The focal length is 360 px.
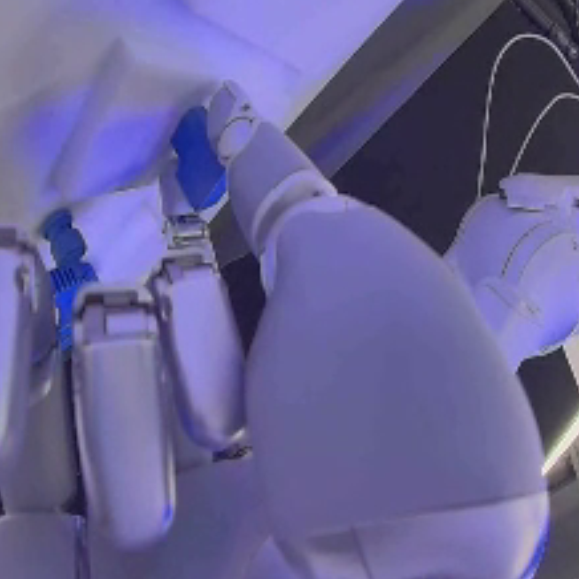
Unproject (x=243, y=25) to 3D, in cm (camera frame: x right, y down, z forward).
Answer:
(-1.5, -7.0, 10.4)

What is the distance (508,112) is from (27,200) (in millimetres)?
716

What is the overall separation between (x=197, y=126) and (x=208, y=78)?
15 millimetres

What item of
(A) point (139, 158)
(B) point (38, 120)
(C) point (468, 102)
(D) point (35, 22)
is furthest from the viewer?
(C) point (468, 102)

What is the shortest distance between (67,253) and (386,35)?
0.757 feet

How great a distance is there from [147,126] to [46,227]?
52 millimetres

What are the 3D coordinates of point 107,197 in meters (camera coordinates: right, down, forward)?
(-0.079, -0.031, 0.141)

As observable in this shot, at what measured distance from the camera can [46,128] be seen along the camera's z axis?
0.084 m

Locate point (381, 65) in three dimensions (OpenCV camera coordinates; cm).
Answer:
(8.1, -15.3, 27.8)

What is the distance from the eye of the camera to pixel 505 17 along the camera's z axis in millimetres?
513

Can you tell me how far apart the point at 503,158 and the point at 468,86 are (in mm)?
150

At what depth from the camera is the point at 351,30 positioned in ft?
0.562

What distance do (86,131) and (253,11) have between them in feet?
0.205

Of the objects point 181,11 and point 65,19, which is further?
point 181,11

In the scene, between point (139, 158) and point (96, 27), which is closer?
point (96, 27)

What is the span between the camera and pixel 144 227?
199 mm

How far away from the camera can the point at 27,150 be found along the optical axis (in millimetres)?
84

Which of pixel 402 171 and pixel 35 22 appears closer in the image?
pixel 35 22

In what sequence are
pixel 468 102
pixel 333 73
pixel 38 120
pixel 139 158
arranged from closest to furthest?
1. pixel 38 120
2. pixel 139 158
3. pixel 333 73
4. pixel 468 102

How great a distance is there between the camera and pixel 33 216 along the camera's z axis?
0.358 feet

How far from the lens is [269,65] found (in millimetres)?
146

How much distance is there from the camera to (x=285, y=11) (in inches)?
4.48

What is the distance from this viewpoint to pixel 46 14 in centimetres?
5.8
